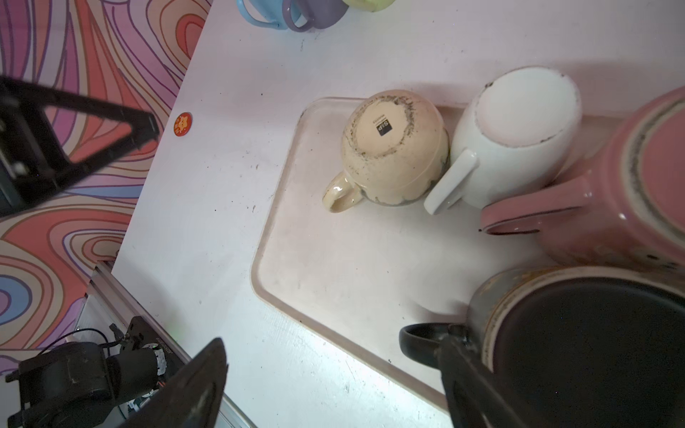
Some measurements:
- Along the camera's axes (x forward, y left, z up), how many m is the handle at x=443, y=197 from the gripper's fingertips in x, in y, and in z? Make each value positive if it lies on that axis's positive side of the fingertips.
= (0.107, -0.098, 0.063)
